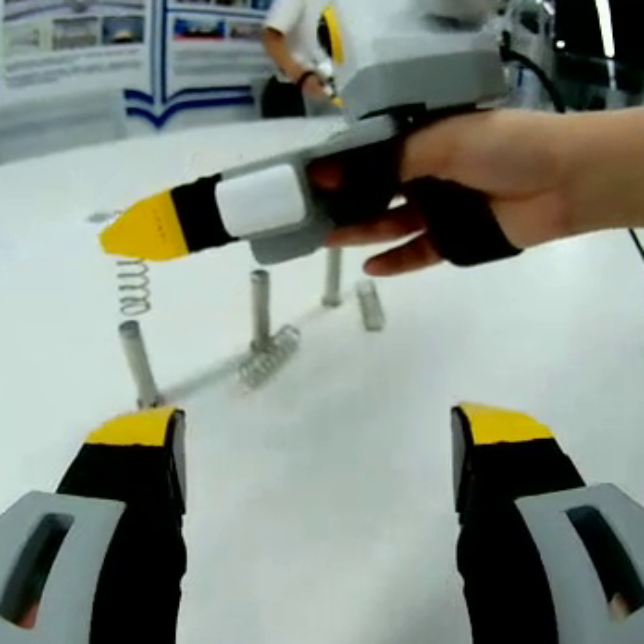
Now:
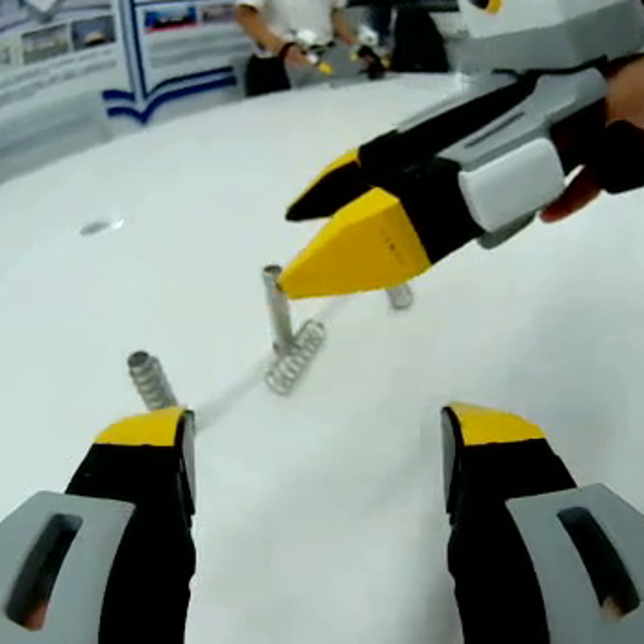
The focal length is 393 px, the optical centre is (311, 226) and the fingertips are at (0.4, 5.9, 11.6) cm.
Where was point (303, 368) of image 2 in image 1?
[275, 367]
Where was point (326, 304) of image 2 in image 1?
[304, 313]
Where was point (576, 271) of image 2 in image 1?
[540, 313]
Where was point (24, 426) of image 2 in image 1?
[10, 386]
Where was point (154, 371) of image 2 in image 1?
[140, 342]
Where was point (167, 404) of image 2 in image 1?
[149, 386]
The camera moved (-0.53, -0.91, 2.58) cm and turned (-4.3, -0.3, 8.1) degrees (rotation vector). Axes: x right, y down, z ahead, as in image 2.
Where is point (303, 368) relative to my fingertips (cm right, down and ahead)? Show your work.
Same point in image 1: (275, 367)
Lens distortion: small
Without the rotation = (275, 367) rotated by (4.3, 0.3, -8.1) degrees = (296, 338)
Disparity in y = 338 - 368 = -30 px
Pixels from centre = 338 - 226 = 112 px
Depth = (focal length * move down - pixels from centre * move ahead) / disparity = (393 * (-0.91) - 112 * 2.58) / (-30) = (-357.63 - 288.96) / (-30) = -646.59 / (-30) = 21.6 cm
Right of the camera: about -0.5 cm
Down from the camera: about 8.2 cm
From the fingertips = (right, down, depth) - fingertips = (-0.5, 8.2, 21.6) - (0.4, 5.9, 11.6) = (-0.9, 2.3, 10.0) cm
Between the fingers? no
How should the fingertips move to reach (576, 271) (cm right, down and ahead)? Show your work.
Same point in image 1: (540, 313)
Lens distortion: too large to triangulate
Depth: about 26.3 cm
Right of the camera: about 21.4 cm
Down from the camera: about 3.6 cm
From the fingertips = (right, down, depth) - fingertips = (21.4, 3.6, 26.3) - (0.4, 5.9, 11.6) = (21.0, -2.3, 14.7) cm
Between the fingers? no
